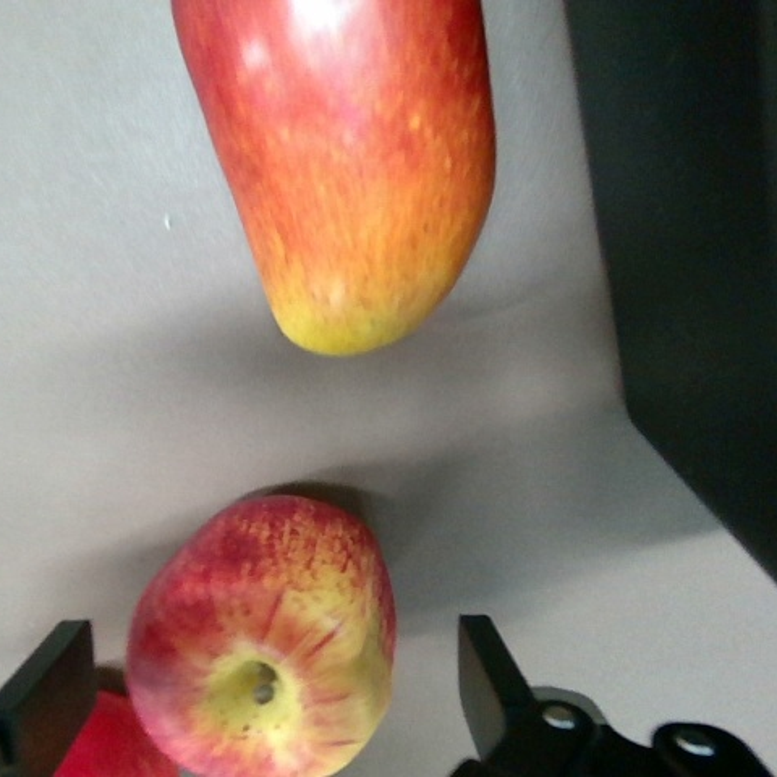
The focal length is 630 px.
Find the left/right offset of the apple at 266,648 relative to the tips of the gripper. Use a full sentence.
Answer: To line the gripper up with the apple at 266,648, it needs to move 0.002 m left.
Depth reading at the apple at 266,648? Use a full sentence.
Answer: Judging by eye, the apple at 266,648 is 0.146 m from the camera.
